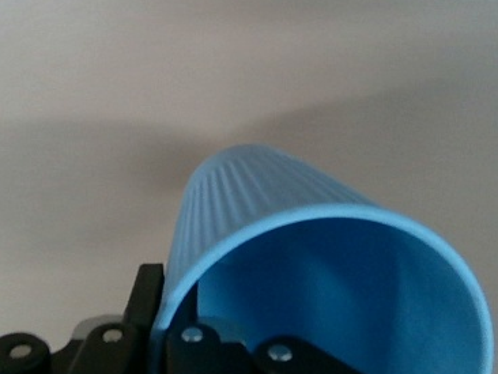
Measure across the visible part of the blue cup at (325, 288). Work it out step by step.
Real size ≈ 8.1 cm
Endpoints: (165, 290), (479, 287)
Size in pixels = √((479 - 165)² + (290 - 287)²) = 314 px
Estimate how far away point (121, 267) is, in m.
0.297
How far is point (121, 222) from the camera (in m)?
0.291
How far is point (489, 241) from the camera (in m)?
0.304
